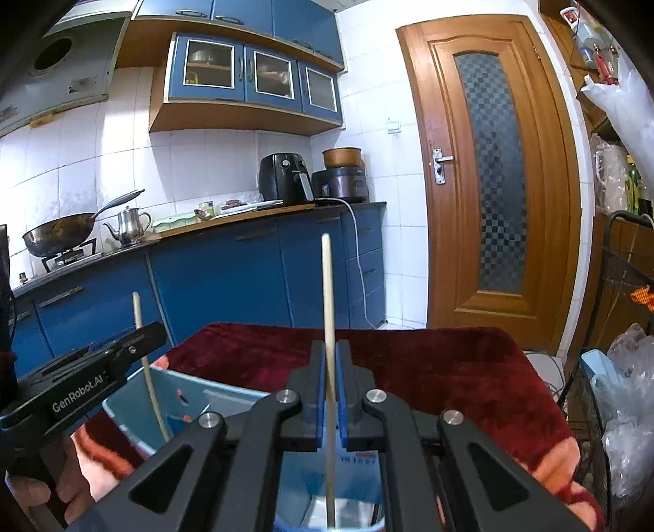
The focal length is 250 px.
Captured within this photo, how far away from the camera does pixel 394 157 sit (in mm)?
1265

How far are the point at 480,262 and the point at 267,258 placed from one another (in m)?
1.012

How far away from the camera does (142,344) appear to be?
0.426 ft

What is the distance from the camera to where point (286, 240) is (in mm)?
914

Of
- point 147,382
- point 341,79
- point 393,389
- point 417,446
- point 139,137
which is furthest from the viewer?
point 341,79

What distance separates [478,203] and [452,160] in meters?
0.242

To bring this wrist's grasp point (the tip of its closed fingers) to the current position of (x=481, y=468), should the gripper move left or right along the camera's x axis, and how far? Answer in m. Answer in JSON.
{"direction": "right", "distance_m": 0.043}

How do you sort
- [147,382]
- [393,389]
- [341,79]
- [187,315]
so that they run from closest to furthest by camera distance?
[147,382] < [393,389] < [187,315] < [341,79]

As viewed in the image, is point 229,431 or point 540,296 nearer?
point 229,431

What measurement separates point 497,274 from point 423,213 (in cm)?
52.5

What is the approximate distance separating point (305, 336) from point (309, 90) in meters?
1.371

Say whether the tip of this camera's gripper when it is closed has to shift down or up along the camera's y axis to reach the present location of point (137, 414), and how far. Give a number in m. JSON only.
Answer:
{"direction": "down", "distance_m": 0.067}

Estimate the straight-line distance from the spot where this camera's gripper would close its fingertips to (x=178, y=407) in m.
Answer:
0.143

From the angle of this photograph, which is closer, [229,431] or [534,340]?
[229,431]

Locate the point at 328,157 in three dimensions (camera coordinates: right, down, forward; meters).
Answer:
(0.002, -0.711, 1.281)

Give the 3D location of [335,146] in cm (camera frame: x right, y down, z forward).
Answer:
(5.1, -90.6, 147.3)

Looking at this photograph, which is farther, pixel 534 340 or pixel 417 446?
pixel 534 340

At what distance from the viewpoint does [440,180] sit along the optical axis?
1070 mm

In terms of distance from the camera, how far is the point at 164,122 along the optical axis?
761mm

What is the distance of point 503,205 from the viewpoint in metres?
0.942

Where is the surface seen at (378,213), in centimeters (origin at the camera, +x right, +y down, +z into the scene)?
(29.5, -41.2, 140.1)

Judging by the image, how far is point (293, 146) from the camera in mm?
1466

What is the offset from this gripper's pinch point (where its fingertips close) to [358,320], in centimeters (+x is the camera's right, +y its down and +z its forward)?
(17.1, 16.6, 125.3)

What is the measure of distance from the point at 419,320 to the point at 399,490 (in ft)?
5.154

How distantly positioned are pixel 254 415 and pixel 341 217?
1135 millimetres

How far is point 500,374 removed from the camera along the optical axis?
9.68 inches

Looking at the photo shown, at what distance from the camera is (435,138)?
3.284 feet
